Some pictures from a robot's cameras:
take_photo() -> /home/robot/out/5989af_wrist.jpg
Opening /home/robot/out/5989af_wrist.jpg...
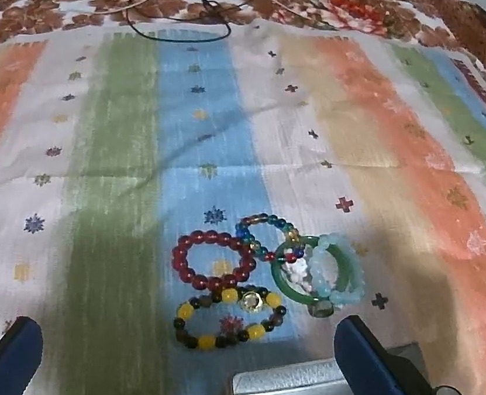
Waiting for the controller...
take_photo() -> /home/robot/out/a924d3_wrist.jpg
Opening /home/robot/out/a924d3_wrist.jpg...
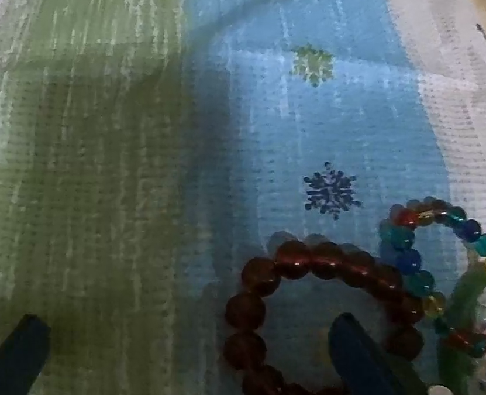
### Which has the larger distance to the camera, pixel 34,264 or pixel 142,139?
Pixel 142,139

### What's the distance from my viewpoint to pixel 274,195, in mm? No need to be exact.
132 mm

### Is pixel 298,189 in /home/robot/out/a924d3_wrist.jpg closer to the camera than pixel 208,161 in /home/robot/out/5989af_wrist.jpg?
Yes

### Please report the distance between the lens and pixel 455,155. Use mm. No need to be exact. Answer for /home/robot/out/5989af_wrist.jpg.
500 mm

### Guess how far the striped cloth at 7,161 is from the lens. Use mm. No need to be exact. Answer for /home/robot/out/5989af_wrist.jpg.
372 mm

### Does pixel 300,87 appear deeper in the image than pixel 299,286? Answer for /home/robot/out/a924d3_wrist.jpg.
Yes

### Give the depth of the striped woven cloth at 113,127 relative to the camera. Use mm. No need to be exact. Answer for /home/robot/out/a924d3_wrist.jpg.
133 mm

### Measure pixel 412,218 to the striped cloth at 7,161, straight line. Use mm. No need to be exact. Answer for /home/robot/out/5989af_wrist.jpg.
493 mm

